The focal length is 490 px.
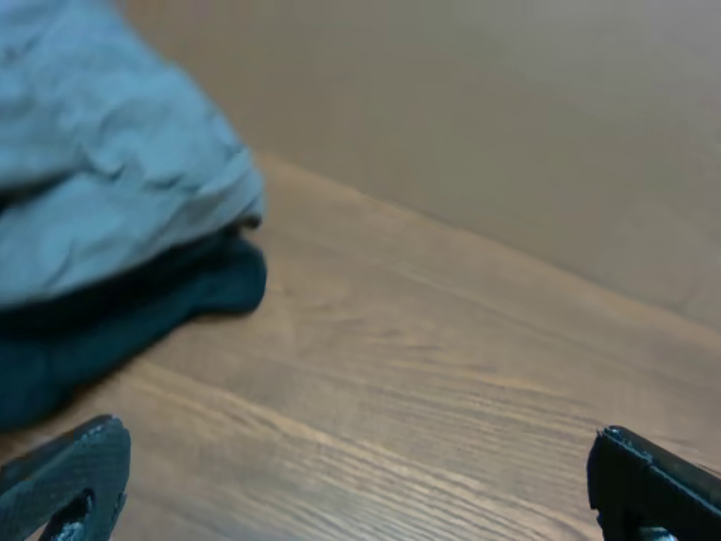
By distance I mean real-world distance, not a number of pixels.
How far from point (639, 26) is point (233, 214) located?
18.10 inches

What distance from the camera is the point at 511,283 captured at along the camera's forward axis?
0.538 m

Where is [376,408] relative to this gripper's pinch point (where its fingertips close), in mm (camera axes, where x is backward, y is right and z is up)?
(-229, 11, -57)

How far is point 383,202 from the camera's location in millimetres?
607

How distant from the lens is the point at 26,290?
7.64 inches

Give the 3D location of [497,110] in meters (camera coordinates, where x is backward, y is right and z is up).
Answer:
(-0.550, 0.155, 0.181)

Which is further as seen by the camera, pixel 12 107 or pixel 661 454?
pixel 12 107

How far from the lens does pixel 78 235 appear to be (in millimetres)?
211

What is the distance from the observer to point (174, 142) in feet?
0.964

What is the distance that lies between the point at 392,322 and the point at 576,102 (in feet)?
1.098

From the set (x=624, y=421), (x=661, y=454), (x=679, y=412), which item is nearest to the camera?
(x=661, y=454)

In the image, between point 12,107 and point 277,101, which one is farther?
point 277,101

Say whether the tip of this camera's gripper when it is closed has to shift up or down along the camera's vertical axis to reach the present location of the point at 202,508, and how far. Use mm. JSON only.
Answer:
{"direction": "down", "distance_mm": 81}

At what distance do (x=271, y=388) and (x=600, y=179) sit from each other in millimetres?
463

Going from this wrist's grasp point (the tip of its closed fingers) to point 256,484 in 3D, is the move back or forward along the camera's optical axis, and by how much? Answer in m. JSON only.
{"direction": "forward", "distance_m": 0.158}

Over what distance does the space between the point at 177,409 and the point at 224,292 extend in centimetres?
8.7

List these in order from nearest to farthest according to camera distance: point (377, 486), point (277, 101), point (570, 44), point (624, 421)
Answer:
point (377, 486)
point (624, 421)
point (570, 44)
point (277, 101)

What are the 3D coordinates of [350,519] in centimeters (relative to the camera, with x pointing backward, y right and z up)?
(-25.5, -0.5, -13.0)

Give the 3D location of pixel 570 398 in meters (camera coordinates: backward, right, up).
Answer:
(-0.398, 0.172, -0.106)

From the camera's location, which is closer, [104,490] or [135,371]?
[104,490]

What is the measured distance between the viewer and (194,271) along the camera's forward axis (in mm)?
309

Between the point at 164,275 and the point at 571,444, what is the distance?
0.305 meters

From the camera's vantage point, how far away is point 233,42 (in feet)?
1.837

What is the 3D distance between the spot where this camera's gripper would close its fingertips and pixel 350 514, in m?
0.187

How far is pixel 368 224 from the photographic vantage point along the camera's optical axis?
21.35 inches

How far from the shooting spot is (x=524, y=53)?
518 mm

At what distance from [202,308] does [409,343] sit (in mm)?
162
